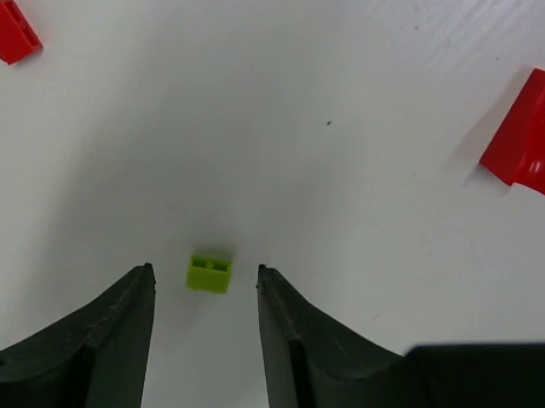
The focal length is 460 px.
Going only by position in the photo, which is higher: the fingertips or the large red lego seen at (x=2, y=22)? In the photo, the large red lego seen at (x=2, y=22) appears higher than the fingertips.
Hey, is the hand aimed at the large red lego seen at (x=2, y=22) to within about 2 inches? nope
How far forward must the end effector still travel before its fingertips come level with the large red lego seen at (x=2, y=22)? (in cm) 4.8 centimetres from the fingertips.
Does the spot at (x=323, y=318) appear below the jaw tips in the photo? Yep.
